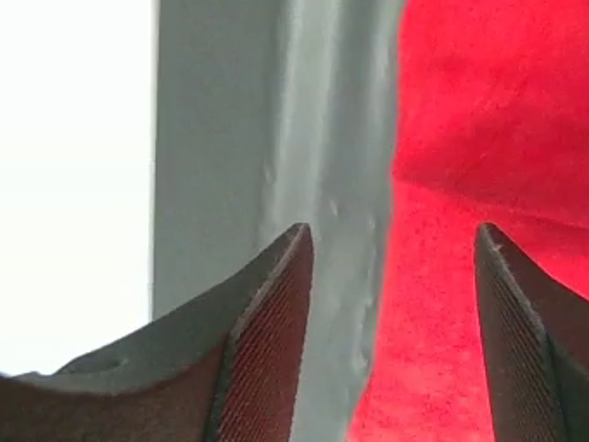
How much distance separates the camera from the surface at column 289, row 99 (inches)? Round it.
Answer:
Approximately 8 inches.
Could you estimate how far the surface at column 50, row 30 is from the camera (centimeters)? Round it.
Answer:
28 centimeters, roughly.
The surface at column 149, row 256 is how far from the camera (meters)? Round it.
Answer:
Approximately 0.29 meters.
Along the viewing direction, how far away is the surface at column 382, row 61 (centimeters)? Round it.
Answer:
The depth is 19 centimeters.
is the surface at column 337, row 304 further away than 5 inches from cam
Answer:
Yes
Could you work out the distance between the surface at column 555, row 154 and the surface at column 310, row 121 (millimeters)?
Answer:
The distance is about 80 millimeters.
